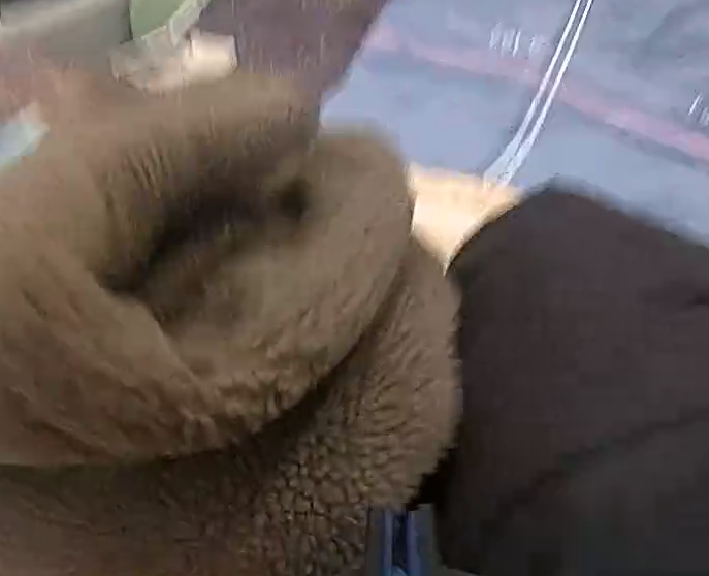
dist the point at (x=592, y=155) to the point at (x=641, y=34)? [millimetres] Just the number.
189
Say the depth of the point at (x=592, y=155). [millimetres] Just the number.
693
More than 300 mm between the camera and the point at (x=516, y=122)? Reply YES or NO.
YES
How far are the point at (x=536, y=166) and the point at (x=637, y=115) from each other? [millimetres] Just the number.
151
Measured from the camera, is the point at (x=536, y=166) farther than the point at (x=181, y=27)? Reply YES or NO.
NO
